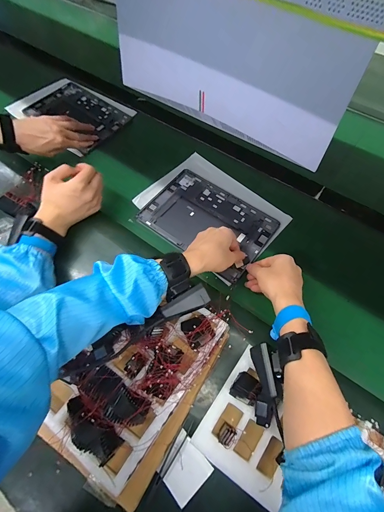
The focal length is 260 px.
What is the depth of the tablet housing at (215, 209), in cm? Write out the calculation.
Opposite edges: (163, 188), (257, 256)
Actual size parallel to the image plane ≈ 24.2 cm
Size in pixels = sqrt((257 - 163)^2 + (256 - 188)^2) = 116 px
Distance from the camera = focal length * actual size / size in pixels = 260 * 24.2 / 116 = 54.2 cm
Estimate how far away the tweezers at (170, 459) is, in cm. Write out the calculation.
Opposite edges: (186, 432), (146, 494)
Actual size parallel to the image plane ≈ 10.1 cm
Size in pixels = sqrt((186 - 146)^2 + (494 - 432)^2) = 74 px
Distance from the camera = focal length * actual size / size in pixels = 260 * 10.1 / 74 = 35.5 cm
